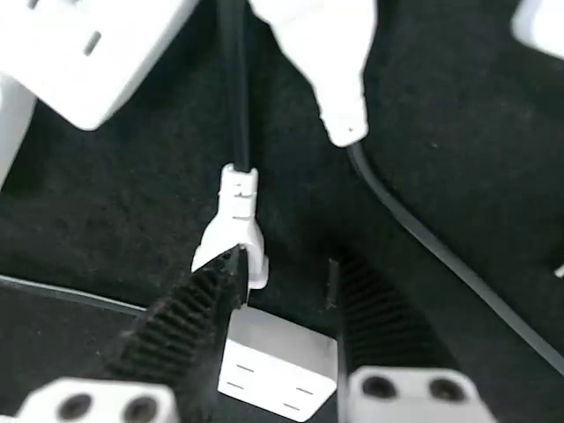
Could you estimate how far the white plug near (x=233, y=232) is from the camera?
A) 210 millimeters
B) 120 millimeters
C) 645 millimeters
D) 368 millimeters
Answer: B
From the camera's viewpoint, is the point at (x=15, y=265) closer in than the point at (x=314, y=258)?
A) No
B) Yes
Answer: A
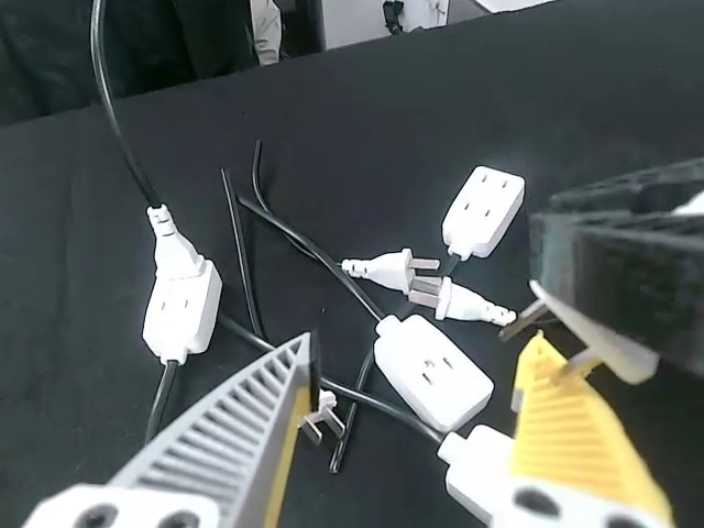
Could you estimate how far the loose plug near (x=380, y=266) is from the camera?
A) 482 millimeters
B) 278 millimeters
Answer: B
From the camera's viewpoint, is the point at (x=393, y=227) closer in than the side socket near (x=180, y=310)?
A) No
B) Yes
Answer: A
